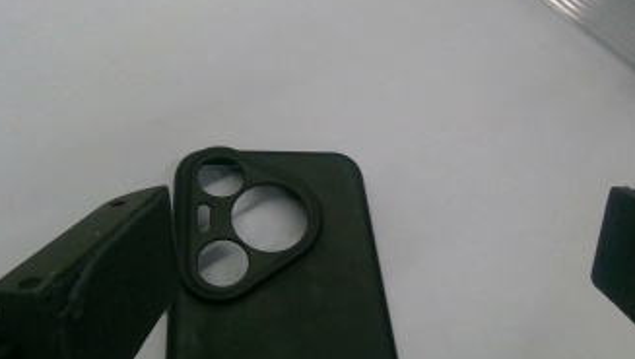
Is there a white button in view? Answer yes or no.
No.
So how far away from us is the phone case near (286, 340) in this picture? Answer in millimeters.
141 millimeters.
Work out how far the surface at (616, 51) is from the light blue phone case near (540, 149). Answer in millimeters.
This image doesn't seem to have a light blue phone case in it.
